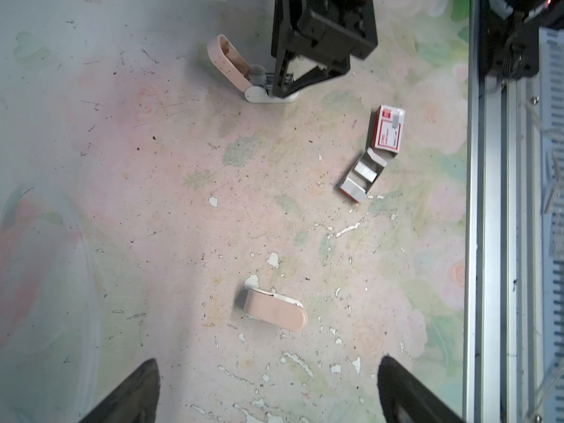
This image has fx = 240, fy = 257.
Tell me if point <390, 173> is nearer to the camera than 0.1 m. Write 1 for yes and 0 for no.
0
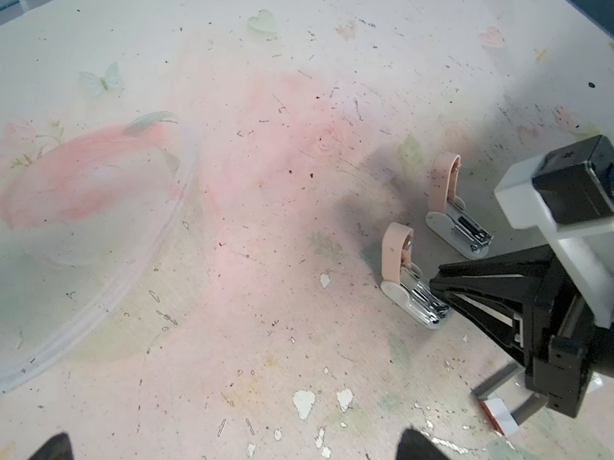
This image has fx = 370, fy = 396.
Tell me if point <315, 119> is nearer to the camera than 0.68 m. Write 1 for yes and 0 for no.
1
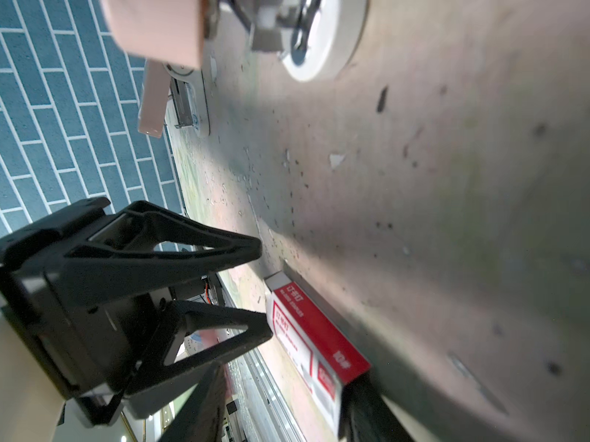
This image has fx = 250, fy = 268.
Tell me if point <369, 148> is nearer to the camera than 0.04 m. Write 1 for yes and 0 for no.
0
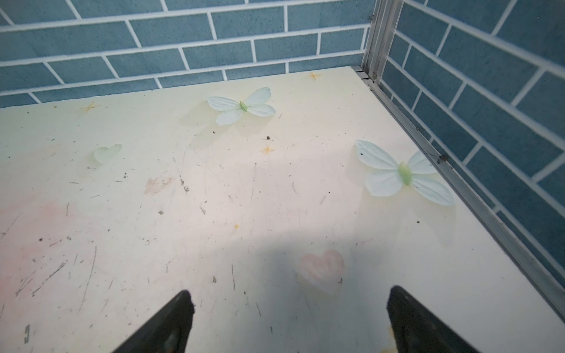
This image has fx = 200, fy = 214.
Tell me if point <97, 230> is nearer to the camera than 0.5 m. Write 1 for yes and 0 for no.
1
